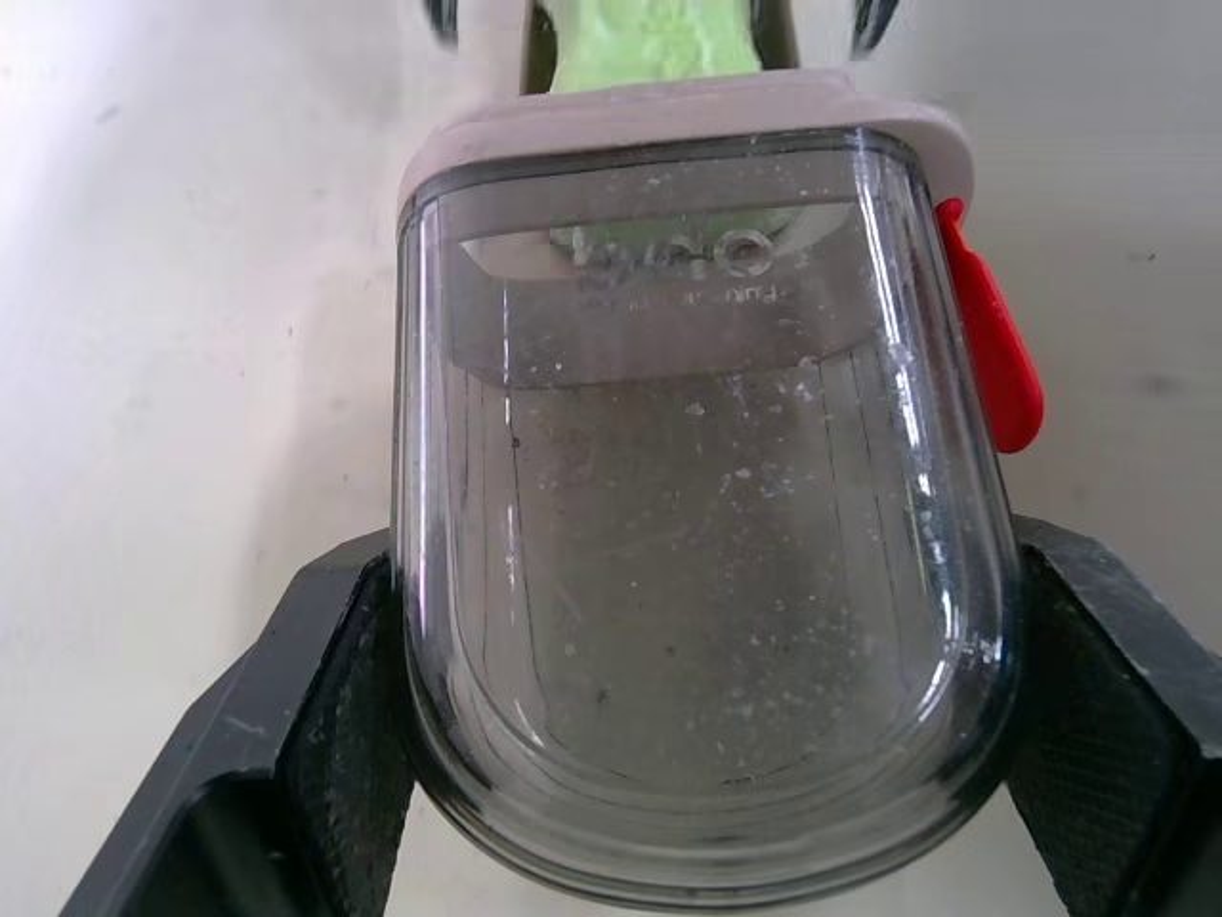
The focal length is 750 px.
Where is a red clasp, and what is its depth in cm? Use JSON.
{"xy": [1007, 377], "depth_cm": 9.3}
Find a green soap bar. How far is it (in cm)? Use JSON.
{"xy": [613, 42], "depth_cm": 10.5}
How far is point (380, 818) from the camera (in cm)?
7.6
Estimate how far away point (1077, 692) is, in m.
0.068
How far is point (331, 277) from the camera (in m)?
0.156
